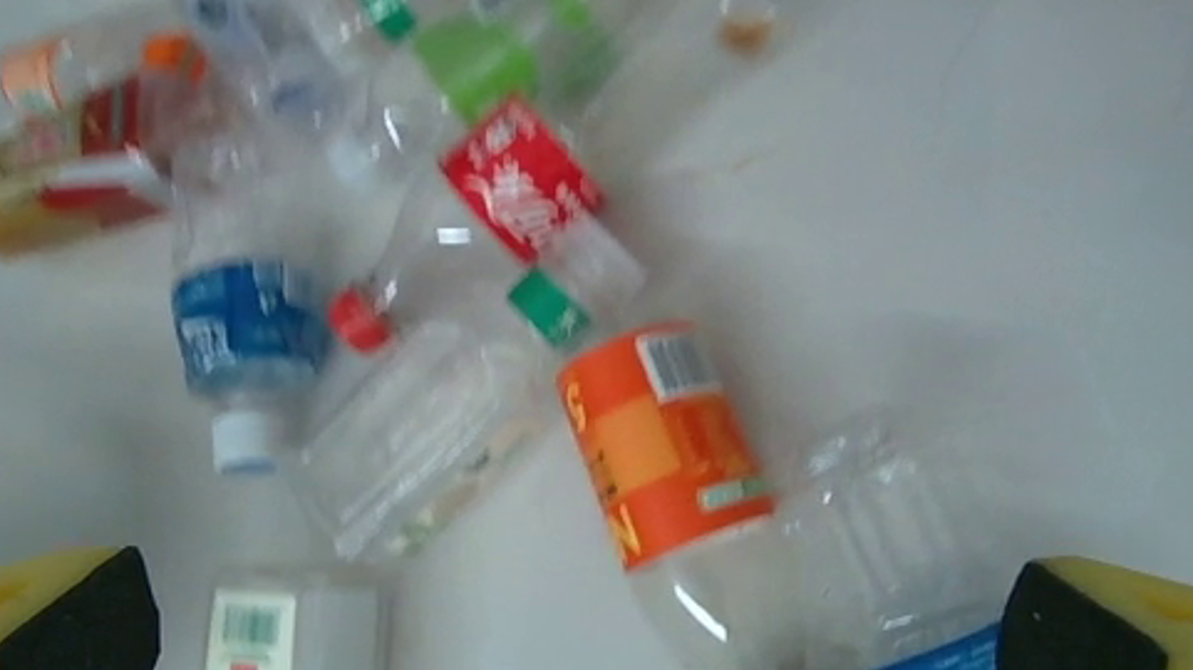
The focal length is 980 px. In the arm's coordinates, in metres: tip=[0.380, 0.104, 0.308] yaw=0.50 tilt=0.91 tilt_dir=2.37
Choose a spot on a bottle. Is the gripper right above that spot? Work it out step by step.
Bottle: at (675, 472)
Going straight down, the gripper lands at: (860, 634)
Error right in the image ≈ -0.051 m
Error up in the image ≈ 0.051 m
Image right, in the arm's axes = (cos(yaw), sin(yaw)) = (cos(0.50), sin(0.50)) = (0.878, 0.479)
Image up, in the arm's axes = (-sin(yaw), cos(yaw)) = (-0.479, 0.878)
Move = error right × image right + error up × image up = -0.051 × (0.878, 0.479) + 0.051 × (-0.479, 0.878) = (-0.069, 0.020) m
New position = tip + move = (0.380, 0.104) + (-0.069, 0.020) = (0.311, 0.124) m
Distance to move = √((-0.069)² + 0.020²) = 0.072 m
Lined up (within 0.02 m)? 0.072 ≥ 0.02, so no
